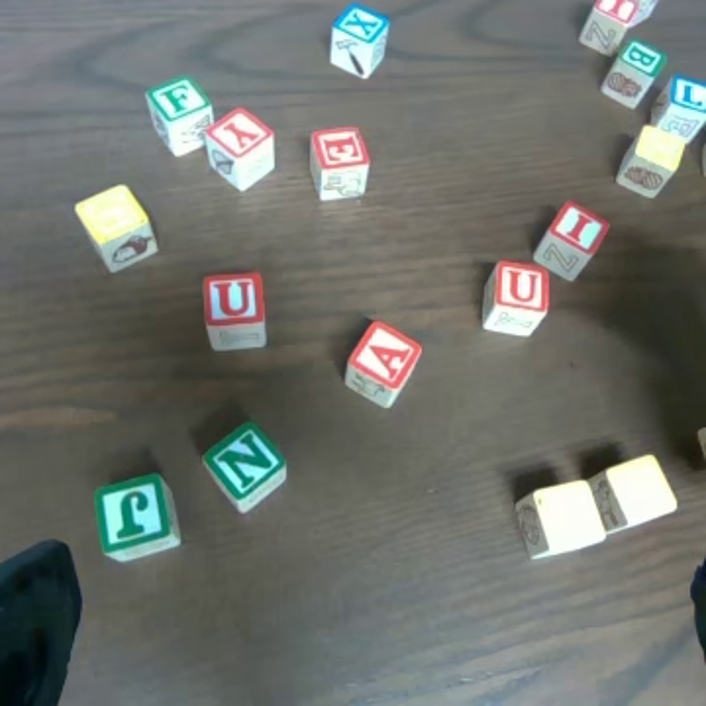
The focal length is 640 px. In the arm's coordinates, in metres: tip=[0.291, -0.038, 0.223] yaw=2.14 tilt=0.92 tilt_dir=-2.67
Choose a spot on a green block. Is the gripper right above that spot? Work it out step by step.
Green block: pixel (244, 459)
Where the gripper would land: (313, 638)
Gap right in the picture ≈ -0.037 m
Gap up in the picture ≈ 0.075 m
Picture right, in the arm's axes = (cos(yaw), sin(yaw)) = (cos(2.14), sin(2.14)) = (-0.539, 0.842)
Picture up, in the arm's axes = (-sin(yaw), cos(yaw)) = (-0.842, -0.539)
Move = gap right · picture right + gap up · picture up = -0.037 · (-0.539, 0.842) + 0.075 · (-0.842, -0.539) = (-0.043, -0.072) m
Goal = tip + move = (0.291, -0.038) + (-0.043, -0.072) = (0.248, -0.110) m
Distance to move = √((-0.043)² + (-0.072)²) = 0.084 m
Lined up (within 0.02 m)? 0.084 ≥ 0.02, so no
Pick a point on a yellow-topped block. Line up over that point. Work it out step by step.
Yellow-topped block: pixel (112, 214)
Where the gripper would land: (313, 638)
Gap right in the picture ≈ -0.122 m
Gap up in the picture ≈ 0.206 m
Picture right, in the arm's axes = (cos(yaw), sin(yaw)) = (cos(2.14), sin(2.14)) = (-0.539, 0.842)
Picture up, in the arm's axes = (-sin(yaw), cos(yaw)) = (-0.842, -0.539)
Move = gap right · picture right + gap up · picture up = -0.122 · (-0.539, 0.842) + 0.206 · (-0.842, -0.539) = (-0.108, -0.214) m
Goal = tip + move = (0.291, -0.038) + (-0.108, -0.214) = (0.183, -0.252) m
Distance to move = √((-0.108)² + (-0.214)²) = 0.240 m
Lined up to begin with (within 0.02 m)? 0.240 ≥ 0.02, so no
